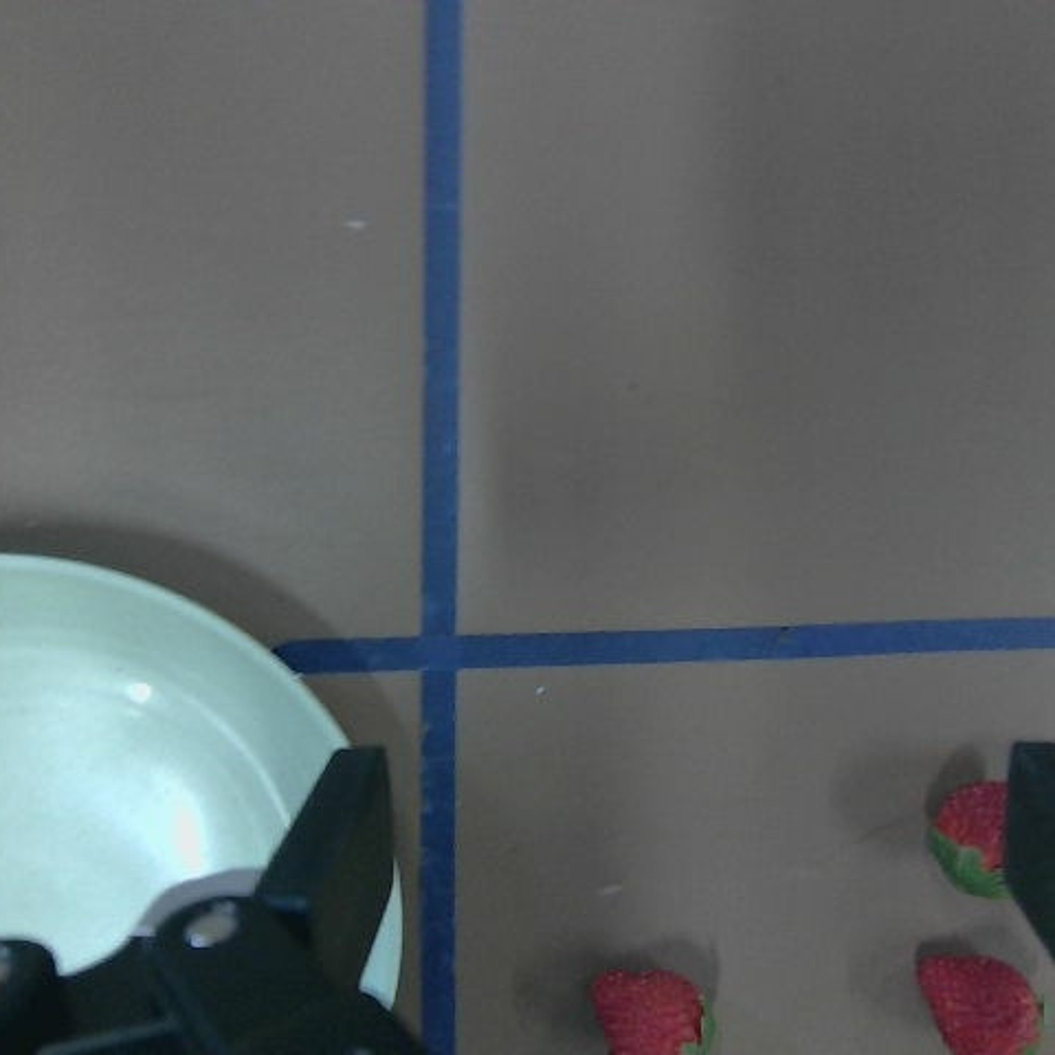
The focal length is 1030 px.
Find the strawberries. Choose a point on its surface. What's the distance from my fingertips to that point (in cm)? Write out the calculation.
Where the fingertips would meet: pixel (695, 774), depth ≈ 15.9 cm
Strawberries: pixel (972, 834), depth ≈ 29.5 cm
Forward = object depth − fingertip depth = 29.5 − 15.9 = 13.6 cm
Right of the fingertips ≈ 8.9 cm
Down from the fingertips ≈ 5.0 cm
Total distance = √(forward² + right² + down²) = √(13.6² + 8.9² + 5.0²) = 17.0 cm
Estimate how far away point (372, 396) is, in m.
0.28
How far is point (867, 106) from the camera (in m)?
0.28
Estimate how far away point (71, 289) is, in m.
0.26
